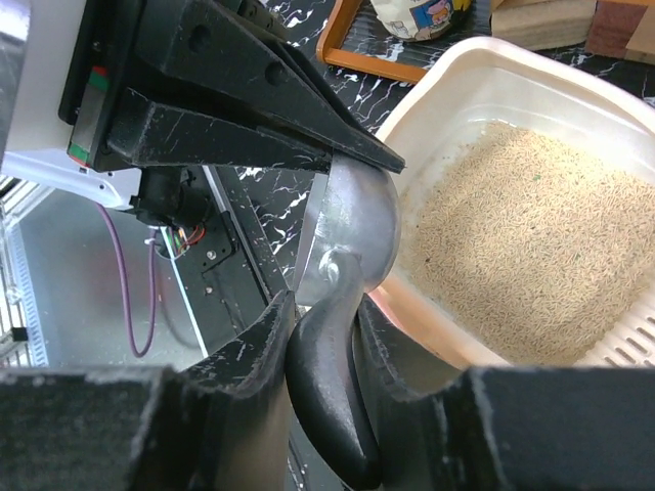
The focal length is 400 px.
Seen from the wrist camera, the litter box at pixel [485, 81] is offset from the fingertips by 176mm to the right.
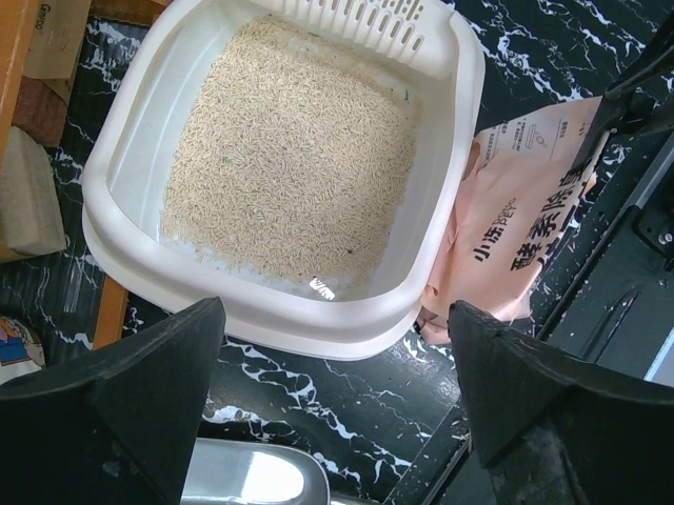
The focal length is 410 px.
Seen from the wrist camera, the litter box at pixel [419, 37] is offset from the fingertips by 76mm to the right.
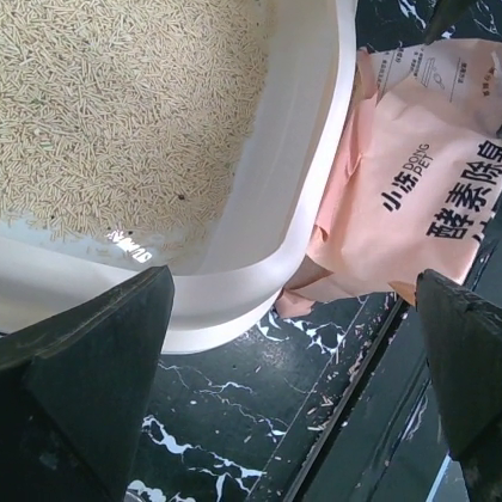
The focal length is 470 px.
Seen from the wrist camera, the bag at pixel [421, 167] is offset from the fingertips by 79mm to the right.
